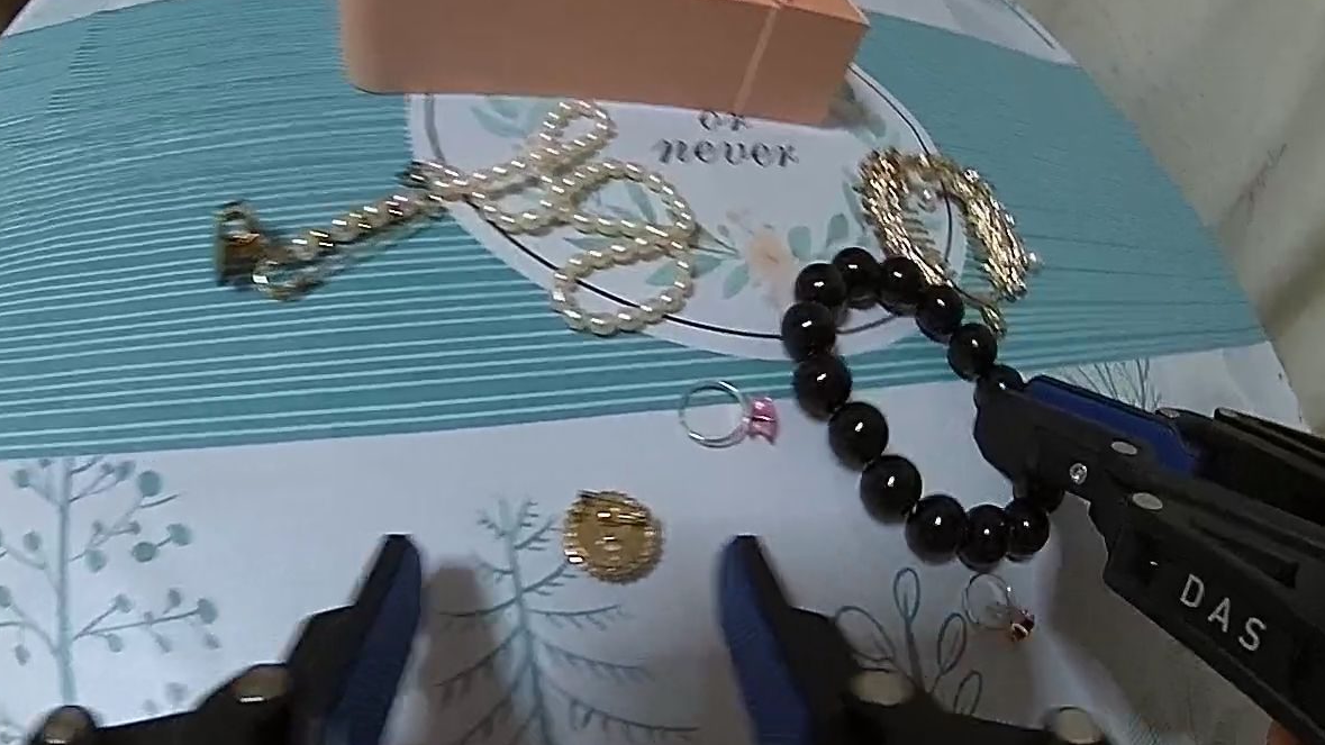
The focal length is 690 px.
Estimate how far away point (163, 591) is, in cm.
12.2
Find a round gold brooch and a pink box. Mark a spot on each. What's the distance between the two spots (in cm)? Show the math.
Round gold brooch: at (611, 537), depth: about 13.9 cm
Pink box: at (443, 29), depth: about 19.4 cm
Difference in the image plane: about 14.9 cm
Depth difference = 19.4 - 13.9 = 5.5 cm
Distance = sqrt(difference in the image plane^2 + depth difference^2) = sqrt(14.9^2 + 5.5^2) = 15.9 cm
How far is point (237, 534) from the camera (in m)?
0.132
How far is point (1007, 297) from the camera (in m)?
0.201
